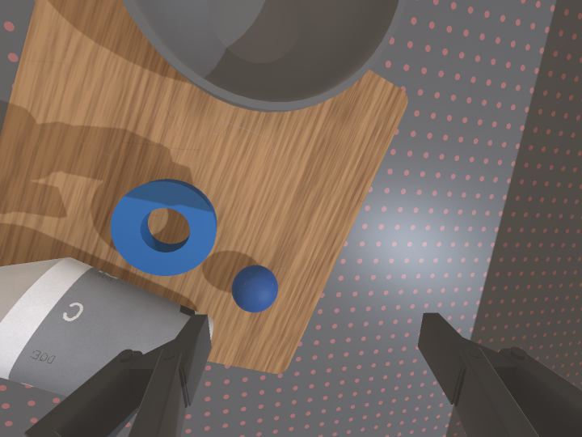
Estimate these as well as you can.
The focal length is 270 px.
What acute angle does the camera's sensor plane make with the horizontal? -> approx. 19 deg
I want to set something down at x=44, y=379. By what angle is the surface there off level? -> approx. 16 deg
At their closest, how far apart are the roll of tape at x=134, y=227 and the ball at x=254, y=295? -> approx. 0.027 m
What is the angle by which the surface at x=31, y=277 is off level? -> approx. 69 deg
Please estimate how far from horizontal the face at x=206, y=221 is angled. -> approx. 0 deg
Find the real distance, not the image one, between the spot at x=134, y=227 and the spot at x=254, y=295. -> approx. 0.094 m
